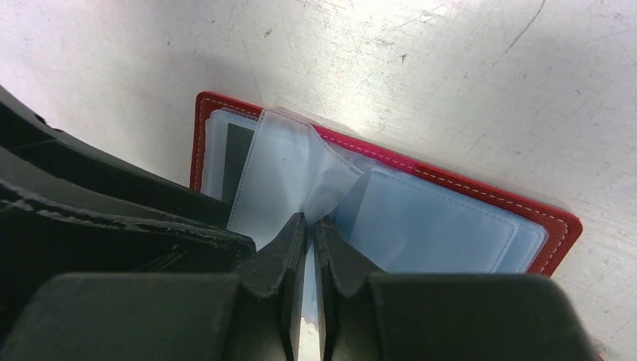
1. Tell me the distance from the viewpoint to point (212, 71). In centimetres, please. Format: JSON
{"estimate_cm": 14.6}
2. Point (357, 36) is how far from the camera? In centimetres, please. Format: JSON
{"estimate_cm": 11.8}
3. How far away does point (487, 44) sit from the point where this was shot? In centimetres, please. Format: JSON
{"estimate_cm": 10.4}
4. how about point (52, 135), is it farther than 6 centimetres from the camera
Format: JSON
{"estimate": true}
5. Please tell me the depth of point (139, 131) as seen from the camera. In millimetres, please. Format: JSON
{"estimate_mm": 177}
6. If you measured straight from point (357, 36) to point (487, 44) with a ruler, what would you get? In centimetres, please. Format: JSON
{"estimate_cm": 4.3}
